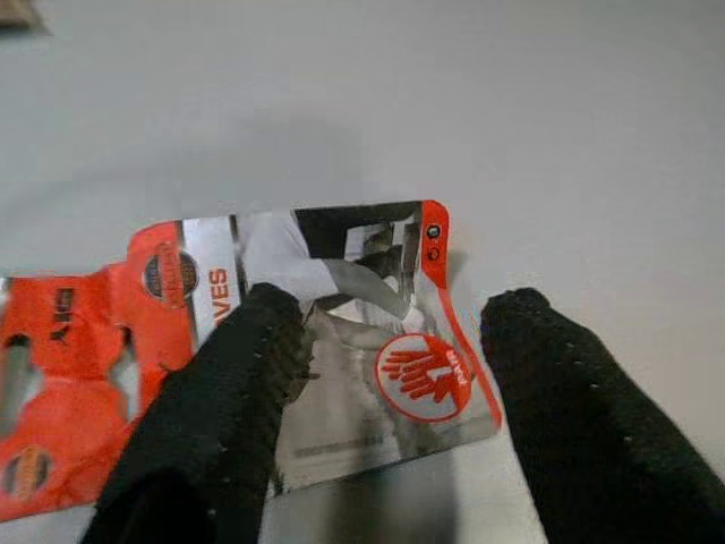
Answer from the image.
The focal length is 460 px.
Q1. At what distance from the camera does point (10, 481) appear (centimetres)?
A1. The depth is 8.6 centimetres.

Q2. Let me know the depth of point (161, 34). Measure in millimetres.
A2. It's 191 millimetres away.

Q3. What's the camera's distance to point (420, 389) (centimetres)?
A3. 11.4 centimetres from the camera.

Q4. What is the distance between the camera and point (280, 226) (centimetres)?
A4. Maybe 12.3 centimetres.

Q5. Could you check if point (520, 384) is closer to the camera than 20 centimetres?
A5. Yes.

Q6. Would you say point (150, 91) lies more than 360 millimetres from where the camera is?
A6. No.

